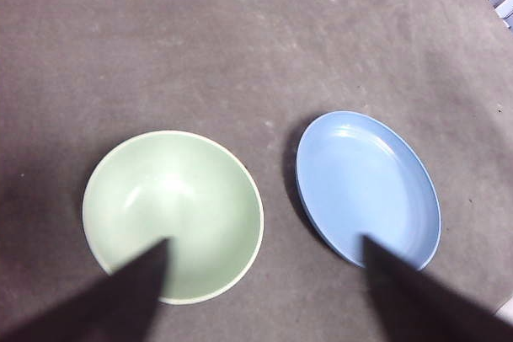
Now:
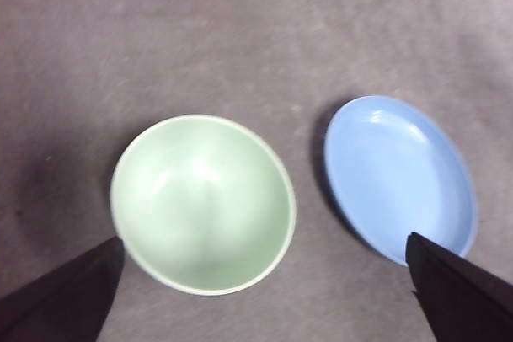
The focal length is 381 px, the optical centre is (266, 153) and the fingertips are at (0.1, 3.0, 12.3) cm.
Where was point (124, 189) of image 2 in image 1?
[96, 204]
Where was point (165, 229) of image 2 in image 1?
[138, 243]
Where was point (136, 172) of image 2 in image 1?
[109, 187]
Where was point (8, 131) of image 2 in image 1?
out of view
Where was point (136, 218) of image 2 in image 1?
[108, 232]
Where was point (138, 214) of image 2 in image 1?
[110, 228]
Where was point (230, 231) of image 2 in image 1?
[202, 243]
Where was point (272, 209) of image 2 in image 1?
[243, 221]
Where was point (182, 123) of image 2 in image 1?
[154, 139]
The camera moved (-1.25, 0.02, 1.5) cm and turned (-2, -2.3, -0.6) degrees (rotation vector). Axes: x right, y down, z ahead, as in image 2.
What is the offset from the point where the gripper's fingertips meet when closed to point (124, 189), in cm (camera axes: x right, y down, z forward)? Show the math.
In image 1: (96, 204)
Lens distortion: small, but there's too little parallax to triangulate reliably
Depth: about 27.0 cm
Right of the camera = (x - centre x) * depth / focal length = (124 - 266) * 27.0 / 381 = -10.1 cm
Down from the camera = (y - centre y) * depth / focal length = (189 - 153) * 27.0 / 381 = 2.6 cm
Offset = (right, down, depth) - fingertips = (-10.1, 2.6, 27.0) - (0.1, 3.0, 12.3) = (-10.2, -0.4, 14.7) cm
Is that point where the fingertips would close? no
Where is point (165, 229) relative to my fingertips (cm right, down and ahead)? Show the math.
In image 1: (138, 243)
Lens distortion: small
Corrected for the turn = (138, 243) rotated by (2, 2.3, 0.6) degrees = (155, 227)
Disparity in x = 155 - 165 = -10 px
Pixels from centre = 155 - 266 = -111 px
Depth = (focal length * move right - pixels from centre * move ahead) / disparity = (381 * (-1.25) - (-111) * 1.5) / (-10) = (-476.25 - (-166.5)) / (-10) = -309.75 / (-10) = 31.0 cm
Right of the camera = (x - centre x) * depth / focal length = (165 - 266) * 31.0 / 381 = -8.2 cm
Down from the camera = (y - centre y) * depth / focal length = (229 - 153) * 31.0 / 381 = 6.2 cm
Offset = (right, down, depth) - fingertips = (-8.2, 6.2, 31.0) - (0.1, 3.0, 12.3) = (-8.3, 3.2, 18.7) cm
Is that point where the fingertips would close? no
